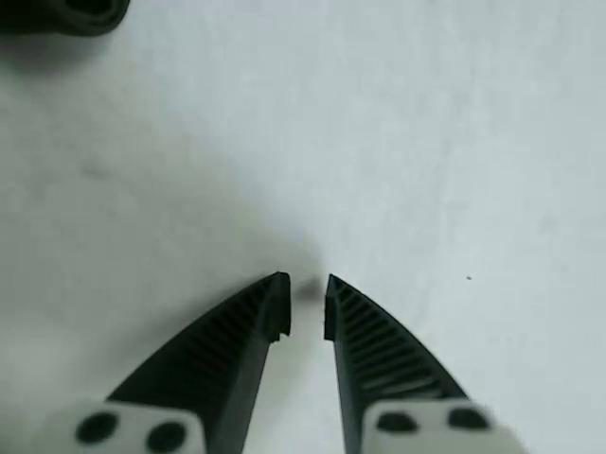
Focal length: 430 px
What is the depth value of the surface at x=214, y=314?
Around 4.2 in

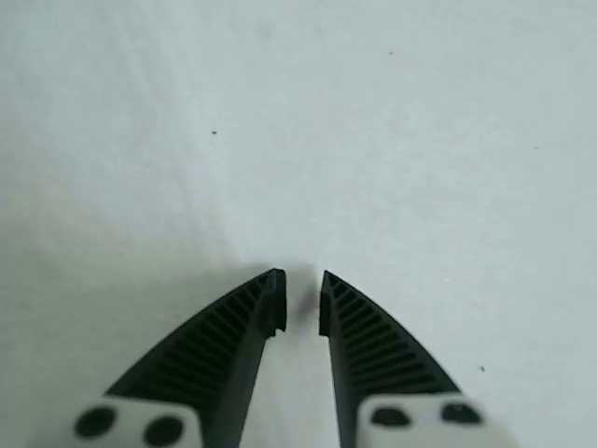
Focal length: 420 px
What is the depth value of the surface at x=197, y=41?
Around 4.6 in

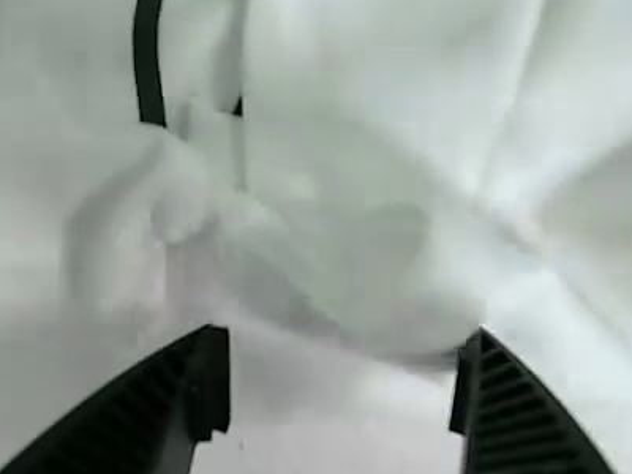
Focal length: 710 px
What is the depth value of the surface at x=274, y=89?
Around 5.1 in

